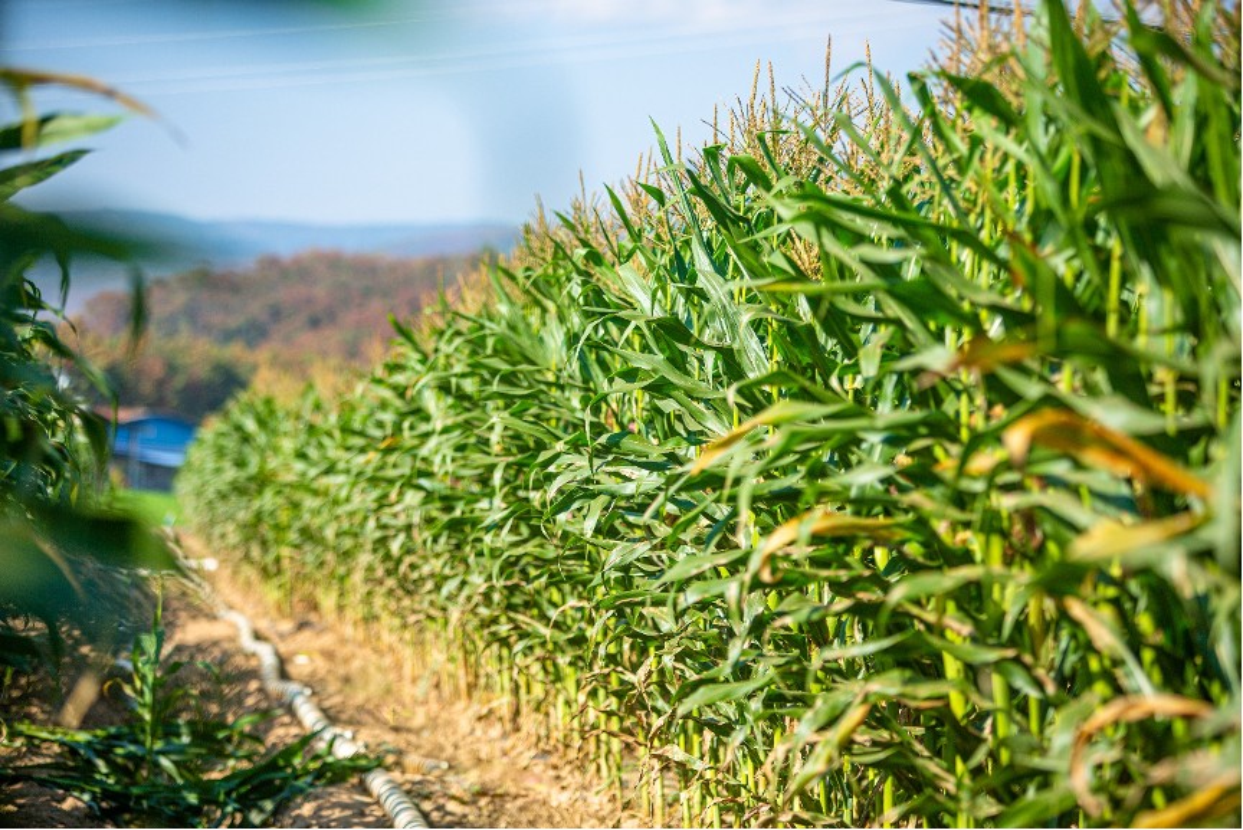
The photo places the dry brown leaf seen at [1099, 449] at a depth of 2.34 m.
